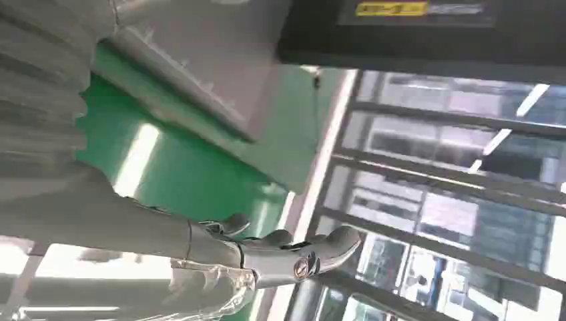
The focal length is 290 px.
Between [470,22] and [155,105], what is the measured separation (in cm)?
38.6

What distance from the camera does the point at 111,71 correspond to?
0.27 meters

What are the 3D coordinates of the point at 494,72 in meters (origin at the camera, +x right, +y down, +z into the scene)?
(0.244, -0.104, 0.331)

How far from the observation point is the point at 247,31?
385 millimetres

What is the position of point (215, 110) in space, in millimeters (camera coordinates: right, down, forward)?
(-88, -67, 375)

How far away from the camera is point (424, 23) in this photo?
1.210 ft

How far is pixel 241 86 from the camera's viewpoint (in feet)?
1.34

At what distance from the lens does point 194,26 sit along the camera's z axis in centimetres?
30.6

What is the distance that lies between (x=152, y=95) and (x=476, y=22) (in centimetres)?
38.9

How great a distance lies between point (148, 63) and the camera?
27.4 cm

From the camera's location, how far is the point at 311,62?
44.2cm

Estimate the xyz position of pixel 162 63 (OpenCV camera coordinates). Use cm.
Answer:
(-11.9, -9.8, 28.4)

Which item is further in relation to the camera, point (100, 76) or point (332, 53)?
point (332, 53)

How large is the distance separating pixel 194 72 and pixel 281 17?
0.20 meters

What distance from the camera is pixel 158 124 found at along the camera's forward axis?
1.125 ft

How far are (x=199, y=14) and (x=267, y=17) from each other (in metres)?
0.14

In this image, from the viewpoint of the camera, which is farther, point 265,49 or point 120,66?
point 265,49

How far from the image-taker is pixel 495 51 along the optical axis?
32.9 centimetres

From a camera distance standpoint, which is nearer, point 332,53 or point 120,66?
point 120,66

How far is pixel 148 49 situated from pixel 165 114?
0.09 m

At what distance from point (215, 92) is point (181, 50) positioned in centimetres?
7.4
